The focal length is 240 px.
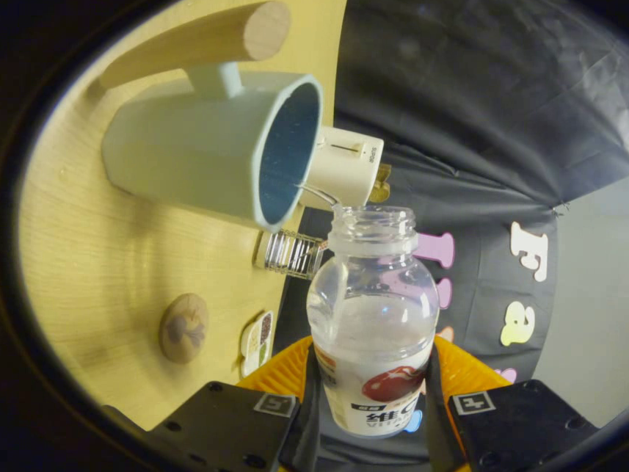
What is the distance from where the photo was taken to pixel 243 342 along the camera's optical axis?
346 millimetres

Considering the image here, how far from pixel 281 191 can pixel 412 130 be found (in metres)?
1.11

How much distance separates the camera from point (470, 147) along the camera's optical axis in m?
0.93

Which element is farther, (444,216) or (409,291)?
(444,216)

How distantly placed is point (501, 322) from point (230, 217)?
45.80 inches

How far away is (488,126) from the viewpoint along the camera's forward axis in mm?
768

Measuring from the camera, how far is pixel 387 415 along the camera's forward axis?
92mm

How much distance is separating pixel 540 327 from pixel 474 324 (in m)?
0.52

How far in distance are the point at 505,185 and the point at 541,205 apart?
366mm

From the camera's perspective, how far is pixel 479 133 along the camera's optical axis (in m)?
0.83

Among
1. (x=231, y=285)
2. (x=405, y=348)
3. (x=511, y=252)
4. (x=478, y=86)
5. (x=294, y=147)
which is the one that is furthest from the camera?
(x=511, y=252)

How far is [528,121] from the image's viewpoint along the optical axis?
0.61m

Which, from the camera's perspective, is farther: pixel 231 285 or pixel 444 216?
pixel 444 216

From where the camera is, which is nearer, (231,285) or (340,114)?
(231,285)

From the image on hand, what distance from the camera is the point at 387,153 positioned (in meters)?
1.11

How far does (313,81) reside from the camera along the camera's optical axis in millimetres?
89

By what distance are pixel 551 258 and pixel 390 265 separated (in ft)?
5.08

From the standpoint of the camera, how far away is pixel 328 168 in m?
0.45

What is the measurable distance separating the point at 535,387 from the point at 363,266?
91 mm

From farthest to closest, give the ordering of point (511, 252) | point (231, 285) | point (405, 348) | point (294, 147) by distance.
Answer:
point (511, 252), point (231, 285), point (294, 147), point (405, 348)

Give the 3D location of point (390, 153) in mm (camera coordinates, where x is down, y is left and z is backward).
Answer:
(-480, -357, -1103)

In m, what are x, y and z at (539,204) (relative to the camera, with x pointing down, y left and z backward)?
(-0.259, -1.413, -1.031)

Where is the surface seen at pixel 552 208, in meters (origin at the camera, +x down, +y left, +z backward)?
(-0.240, -1.572, -1.025)
